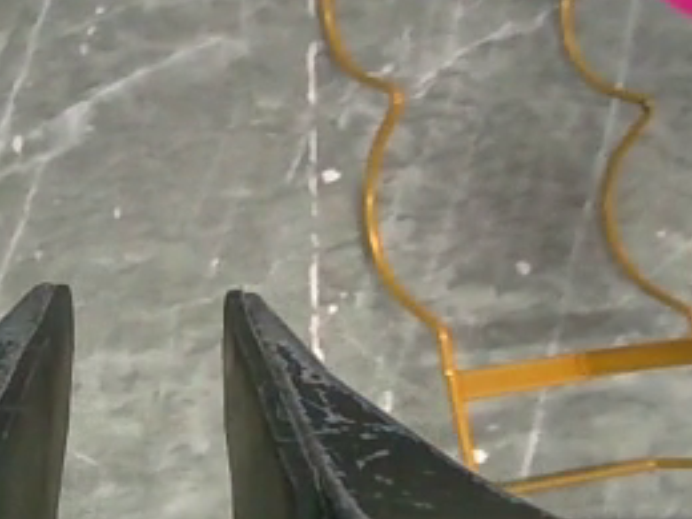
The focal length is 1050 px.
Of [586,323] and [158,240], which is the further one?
[586,323]

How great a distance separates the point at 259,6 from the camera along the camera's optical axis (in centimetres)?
46.8

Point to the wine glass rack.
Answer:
(581, 368)

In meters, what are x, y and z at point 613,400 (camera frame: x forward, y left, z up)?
(0.539, -0.126, -0.067)

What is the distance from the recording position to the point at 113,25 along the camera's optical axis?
1.397 feet

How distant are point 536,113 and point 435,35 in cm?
6.8

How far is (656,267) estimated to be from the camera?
574mm

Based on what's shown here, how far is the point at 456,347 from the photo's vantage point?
0.493 metres

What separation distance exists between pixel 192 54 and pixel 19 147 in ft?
0.300

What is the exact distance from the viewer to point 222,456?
419 mm

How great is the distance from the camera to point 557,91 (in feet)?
1.835

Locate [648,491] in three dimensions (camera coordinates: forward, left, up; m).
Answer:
(0.540, -0.141, -0.110)

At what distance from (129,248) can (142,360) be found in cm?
4.5

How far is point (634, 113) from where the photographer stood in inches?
23.13

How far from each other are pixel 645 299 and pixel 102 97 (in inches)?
11.87

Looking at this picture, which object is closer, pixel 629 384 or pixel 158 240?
pixel 158 240

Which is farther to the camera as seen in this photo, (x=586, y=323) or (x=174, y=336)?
(x=586, y=323)

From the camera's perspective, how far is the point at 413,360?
1.572 ft
